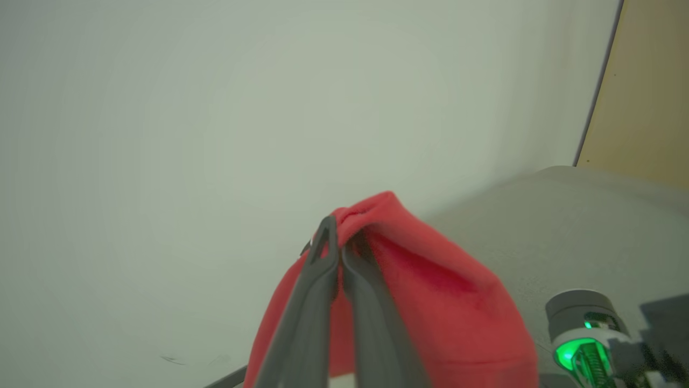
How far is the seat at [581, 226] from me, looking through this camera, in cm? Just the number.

58.5

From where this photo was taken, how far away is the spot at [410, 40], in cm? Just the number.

57.3

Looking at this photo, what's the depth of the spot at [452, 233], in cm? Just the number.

60.2

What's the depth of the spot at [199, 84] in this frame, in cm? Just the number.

38.6

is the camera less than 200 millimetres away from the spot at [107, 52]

no

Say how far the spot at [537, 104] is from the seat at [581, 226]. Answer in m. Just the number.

0.679

